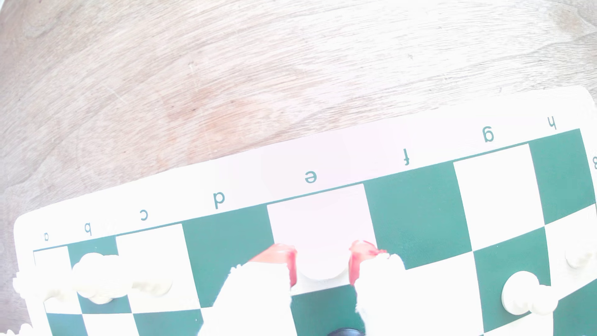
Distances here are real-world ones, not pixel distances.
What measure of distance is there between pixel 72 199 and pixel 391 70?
166 mm

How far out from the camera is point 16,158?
16.8 centimetres

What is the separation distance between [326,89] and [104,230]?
121mm

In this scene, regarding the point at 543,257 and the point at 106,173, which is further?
the point at 106,173

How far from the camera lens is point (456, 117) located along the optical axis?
0.145 metres

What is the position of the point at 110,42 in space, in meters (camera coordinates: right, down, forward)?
(-0.111, -0.073, 0.169)

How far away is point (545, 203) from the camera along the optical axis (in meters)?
0.137

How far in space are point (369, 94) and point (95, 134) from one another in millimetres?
133

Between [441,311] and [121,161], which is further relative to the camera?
[121,161]

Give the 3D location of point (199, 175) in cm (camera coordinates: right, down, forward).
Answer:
(-4.7, 0.0, 15.3)

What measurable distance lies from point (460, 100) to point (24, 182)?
0.241 metres

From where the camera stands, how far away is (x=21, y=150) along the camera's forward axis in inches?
6.64

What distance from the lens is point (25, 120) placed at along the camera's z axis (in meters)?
0.171

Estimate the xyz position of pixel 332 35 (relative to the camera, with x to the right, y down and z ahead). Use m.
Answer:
(0.008, -0.061, 0.156)

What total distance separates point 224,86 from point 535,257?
154mm

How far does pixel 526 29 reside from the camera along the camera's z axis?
149mm

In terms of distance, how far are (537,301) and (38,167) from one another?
252 millimetres

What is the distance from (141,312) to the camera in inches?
5.80

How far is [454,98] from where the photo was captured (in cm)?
14.8

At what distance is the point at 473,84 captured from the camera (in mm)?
148
